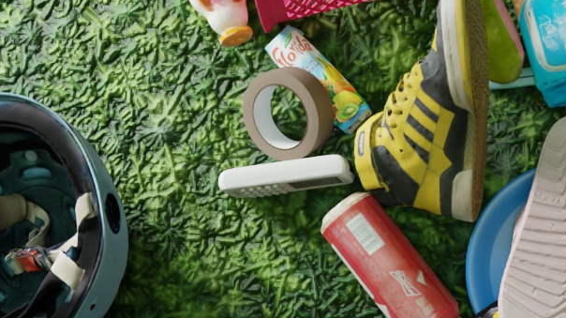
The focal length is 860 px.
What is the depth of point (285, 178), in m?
0.884
